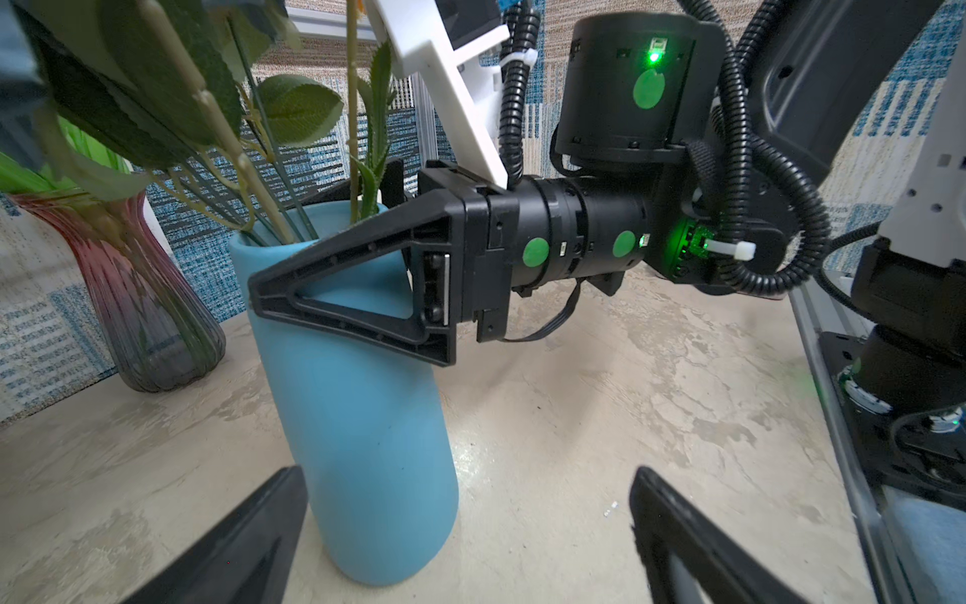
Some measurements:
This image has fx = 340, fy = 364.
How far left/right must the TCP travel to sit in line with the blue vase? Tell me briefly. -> Just about 4.9 centimeters to the left.
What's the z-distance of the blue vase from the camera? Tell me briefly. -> Close to 16.0 centimeters.
